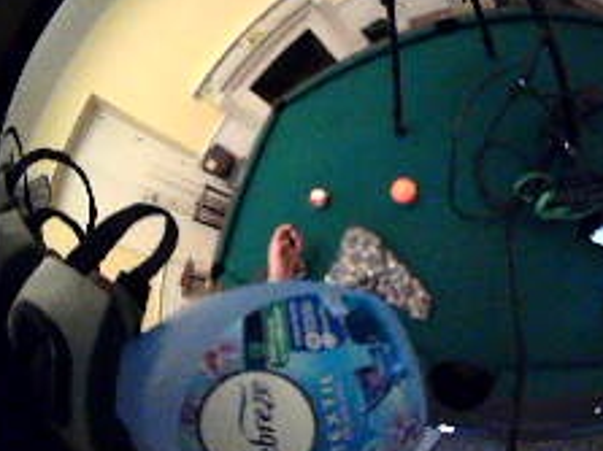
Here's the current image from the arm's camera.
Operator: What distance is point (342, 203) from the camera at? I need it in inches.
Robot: ~23.9 in
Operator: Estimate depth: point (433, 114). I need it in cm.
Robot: ~46.7 cm
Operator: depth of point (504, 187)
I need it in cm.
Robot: ~29.4 cm
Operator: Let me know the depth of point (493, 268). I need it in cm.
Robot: ~27.5 cm
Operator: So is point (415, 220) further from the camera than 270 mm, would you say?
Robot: Yes
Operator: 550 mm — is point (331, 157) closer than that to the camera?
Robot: No
